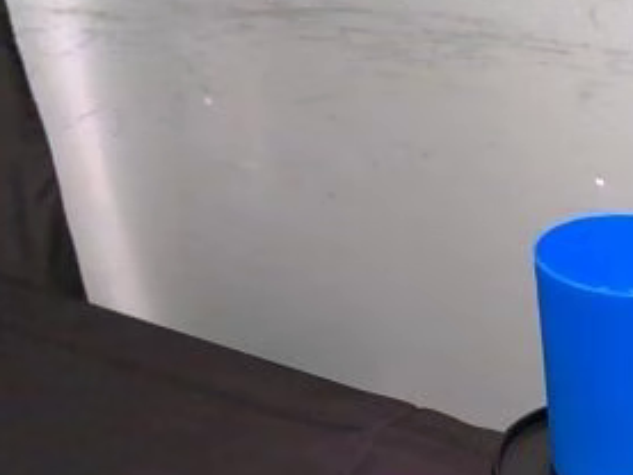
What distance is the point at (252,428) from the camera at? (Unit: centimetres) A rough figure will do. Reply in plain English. In camera coordinates, the point at (252,428) has a depth of 50 cm.
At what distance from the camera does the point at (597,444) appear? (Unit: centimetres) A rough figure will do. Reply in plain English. The distance from the camera to the point at (597,444) is 28 cm.
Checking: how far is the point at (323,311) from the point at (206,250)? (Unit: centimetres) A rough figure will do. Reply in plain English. As the crow flies, the point at (323,311) to the point at (206,250) is 16 cm.
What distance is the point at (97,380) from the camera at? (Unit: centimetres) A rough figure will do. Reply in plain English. The scene depth at the point at (97,380) is 56 cm.
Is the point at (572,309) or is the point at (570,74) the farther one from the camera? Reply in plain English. As for the point at (572,309) and the point at (570,74), the farther away is the point at (570,74).
